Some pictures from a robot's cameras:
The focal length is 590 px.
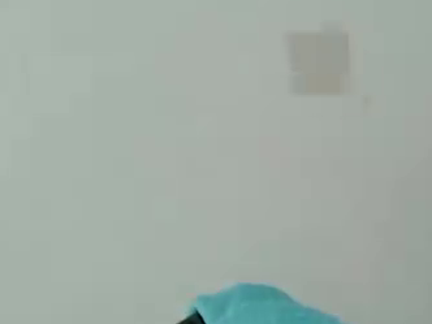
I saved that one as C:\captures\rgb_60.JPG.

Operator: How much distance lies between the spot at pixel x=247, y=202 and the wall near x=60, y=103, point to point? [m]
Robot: 0.174
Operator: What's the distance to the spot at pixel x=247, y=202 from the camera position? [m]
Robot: 0.524
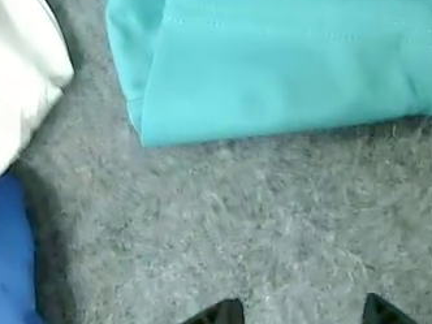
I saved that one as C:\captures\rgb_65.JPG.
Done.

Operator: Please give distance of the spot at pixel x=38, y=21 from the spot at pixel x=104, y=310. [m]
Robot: 0.129
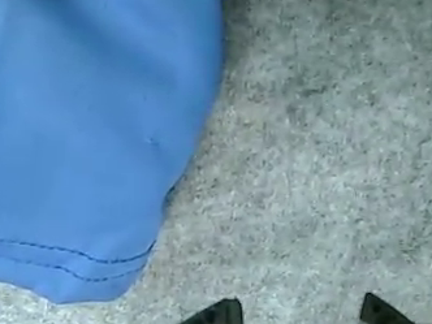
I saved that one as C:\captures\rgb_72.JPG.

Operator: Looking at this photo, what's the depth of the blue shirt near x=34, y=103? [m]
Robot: 0.131
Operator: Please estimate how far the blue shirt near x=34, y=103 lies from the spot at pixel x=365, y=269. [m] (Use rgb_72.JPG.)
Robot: 0.117
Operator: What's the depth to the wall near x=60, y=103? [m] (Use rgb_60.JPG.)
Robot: 0.487
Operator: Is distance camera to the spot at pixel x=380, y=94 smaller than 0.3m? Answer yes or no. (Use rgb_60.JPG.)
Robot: No
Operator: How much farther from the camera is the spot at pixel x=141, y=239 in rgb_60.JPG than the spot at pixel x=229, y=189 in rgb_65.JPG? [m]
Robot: 0.254
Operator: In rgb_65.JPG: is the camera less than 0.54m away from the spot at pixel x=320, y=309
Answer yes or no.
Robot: Yes
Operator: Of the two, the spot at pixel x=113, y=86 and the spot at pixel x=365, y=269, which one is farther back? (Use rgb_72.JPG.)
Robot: spot at pixel x=365, y=269
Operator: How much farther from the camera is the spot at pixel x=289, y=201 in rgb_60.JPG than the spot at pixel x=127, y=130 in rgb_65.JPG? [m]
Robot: 0.260
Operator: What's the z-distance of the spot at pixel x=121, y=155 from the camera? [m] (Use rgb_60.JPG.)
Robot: 0.500
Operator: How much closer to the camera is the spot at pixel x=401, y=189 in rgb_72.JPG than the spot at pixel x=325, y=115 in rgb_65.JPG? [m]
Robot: 0.061
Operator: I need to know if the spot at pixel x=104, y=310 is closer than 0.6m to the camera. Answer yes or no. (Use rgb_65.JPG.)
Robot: Yes
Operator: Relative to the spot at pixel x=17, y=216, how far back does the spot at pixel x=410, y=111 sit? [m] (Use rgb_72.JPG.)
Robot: 0.022
